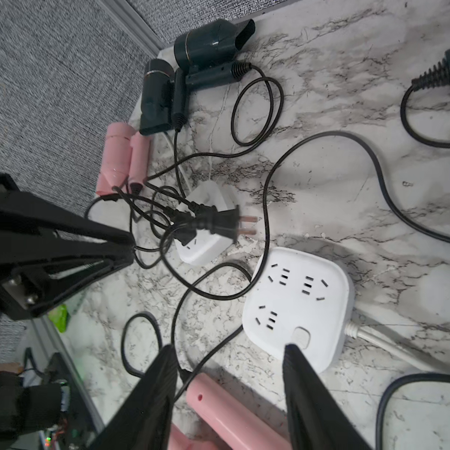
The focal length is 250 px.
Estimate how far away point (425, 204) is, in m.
0.232
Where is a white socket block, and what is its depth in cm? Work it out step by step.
Pixel: (300, 299)
Opposite edges: (250, 291), (345, 324)
Size in pixels = sqrt((345 - 250)^2 + (324 - 291)^2) = 101 px
Real size: about 9.5 cm
Distance = focal length * real size / size in pixels = 250 * 9.5 / 101 = 23.5 cm
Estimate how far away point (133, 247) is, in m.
0.178
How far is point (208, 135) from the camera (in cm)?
45.5
